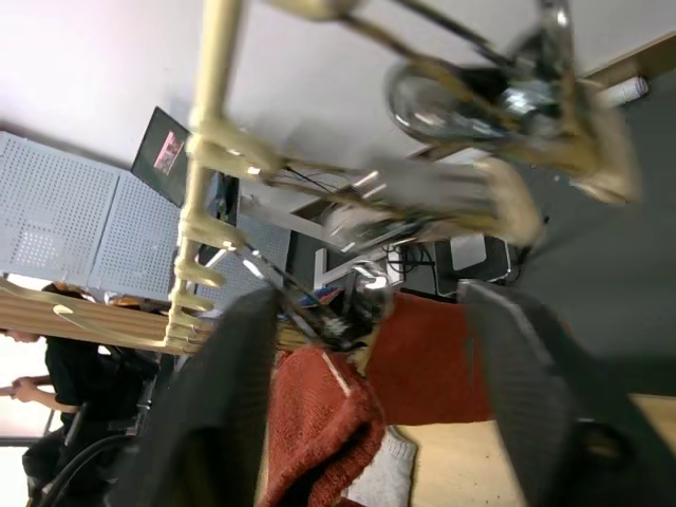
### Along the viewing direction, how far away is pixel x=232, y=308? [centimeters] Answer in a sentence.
The estimated depth of pixel x=232, y=308 from the camera is 9 centimetres.

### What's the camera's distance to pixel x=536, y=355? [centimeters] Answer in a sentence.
The depth of pixel x=536, y=355 is 7 centimetres.

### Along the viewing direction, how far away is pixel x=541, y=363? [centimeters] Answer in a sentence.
Pixel x=541, y=363 lies at roughly 7 centimetres from the camera.

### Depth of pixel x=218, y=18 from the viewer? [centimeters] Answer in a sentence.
In camera coordinates, pixel x=218, y=18 has a depth of 10 centimetres.

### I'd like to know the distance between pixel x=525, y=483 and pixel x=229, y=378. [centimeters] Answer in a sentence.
The actual distance between pixel x=525, y=483 and pixel x=229, y=378 is close to 6 centimetres.

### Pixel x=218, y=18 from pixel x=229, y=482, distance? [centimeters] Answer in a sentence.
The distance of pixel x=218, y=18 from pixel x=229, y=482 is about 10 centimetres.

